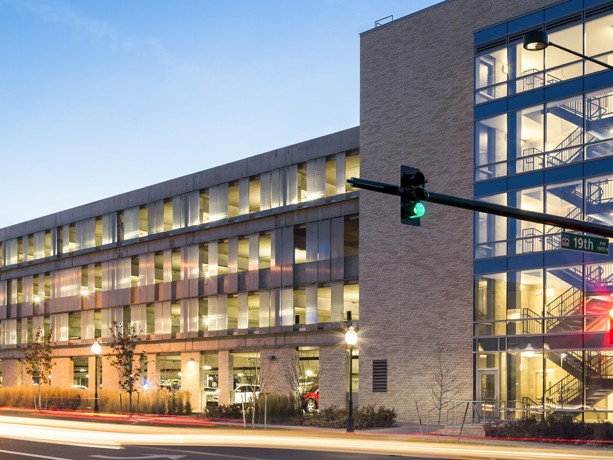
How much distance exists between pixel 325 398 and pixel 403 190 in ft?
95.0

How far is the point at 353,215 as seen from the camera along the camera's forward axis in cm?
4256

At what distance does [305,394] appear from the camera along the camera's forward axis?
43.9 m

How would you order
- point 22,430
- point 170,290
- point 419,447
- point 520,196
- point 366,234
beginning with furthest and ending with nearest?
point 170,290 > point 366,234 > point 520,196 > point 22,430 > point 419,447

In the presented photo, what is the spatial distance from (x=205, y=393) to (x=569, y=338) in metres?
25.4

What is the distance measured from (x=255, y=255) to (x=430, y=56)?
627 inches

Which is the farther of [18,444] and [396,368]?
[396,368]

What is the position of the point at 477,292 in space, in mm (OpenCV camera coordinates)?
(6873, 2510, 35221)

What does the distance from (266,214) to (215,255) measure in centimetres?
533

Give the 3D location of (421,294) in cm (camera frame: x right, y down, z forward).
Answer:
(491, 274, 3769)

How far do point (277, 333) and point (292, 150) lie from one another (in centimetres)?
954

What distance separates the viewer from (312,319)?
44464mm

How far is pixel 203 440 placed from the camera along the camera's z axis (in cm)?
2503

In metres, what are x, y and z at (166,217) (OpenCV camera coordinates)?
(-8.58, -0.80, 55.97)

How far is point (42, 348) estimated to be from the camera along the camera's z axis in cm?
6274

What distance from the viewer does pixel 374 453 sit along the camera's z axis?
70.1ft

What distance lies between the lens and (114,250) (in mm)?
59906

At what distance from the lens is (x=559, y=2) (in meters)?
33.8

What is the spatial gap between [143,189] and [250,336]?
15.8m

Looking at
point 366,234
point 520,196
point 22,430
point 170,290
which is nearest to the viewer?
point 22,430

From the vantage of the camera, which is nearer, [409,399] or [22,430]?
[22,430]

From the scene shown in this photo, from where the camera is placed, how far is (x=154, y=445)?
76.6ft
